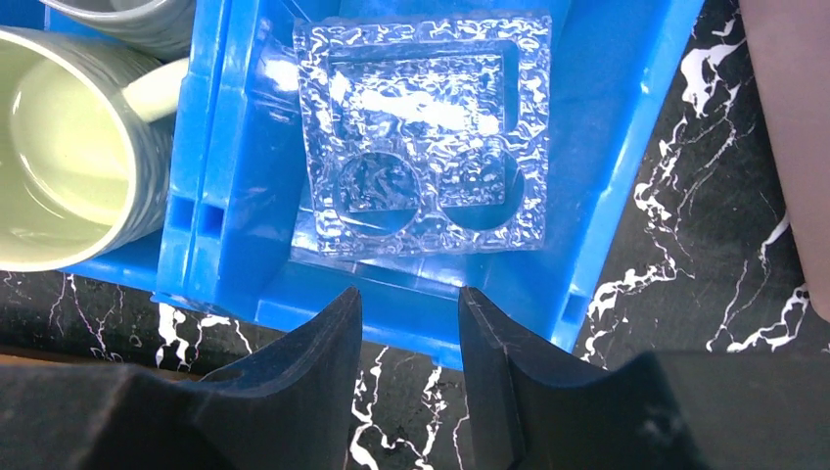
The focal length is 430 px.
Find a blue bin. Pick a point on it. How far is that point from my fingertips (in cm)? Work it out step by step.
Where the fingertips would meet: at (393, 289), depth ≈ 14.9 cm
Blue bin: at (223, 266), depth ≈ 15.9 cm
Forward = object depth - fingertip depth = 15.9 - 14.9 = 1.0 cm
Right of the fingertips ≈ -6.4 cm
Down from the fingertips ≈ -0.7 cm
Distance = √(forward² + right² + down²) = √(1.0² + (-6.4)² + (-0.7)²) = 6.5 cm
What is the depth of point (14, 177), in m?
0.21
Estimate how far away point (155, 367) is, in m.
0.29
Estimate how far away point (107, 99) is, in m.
0.15
